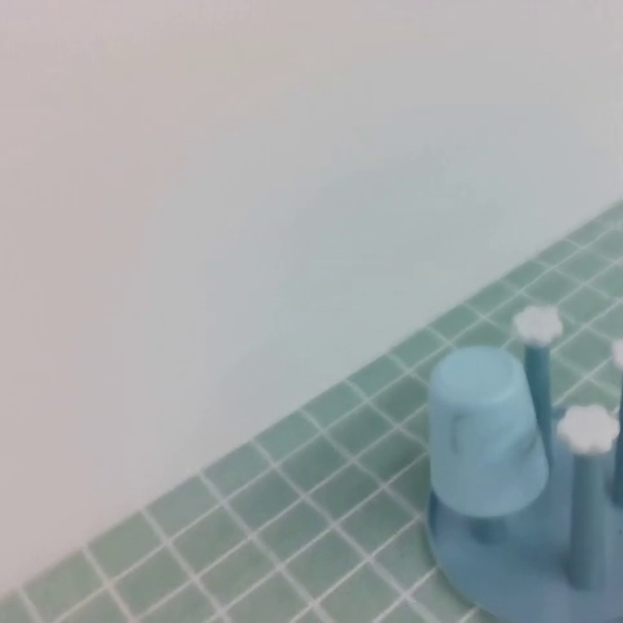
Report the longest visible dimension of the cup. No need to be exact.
In the real world, the longest dimension of the cup is about 105 mm.
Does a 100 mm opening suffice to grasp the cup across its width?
yes
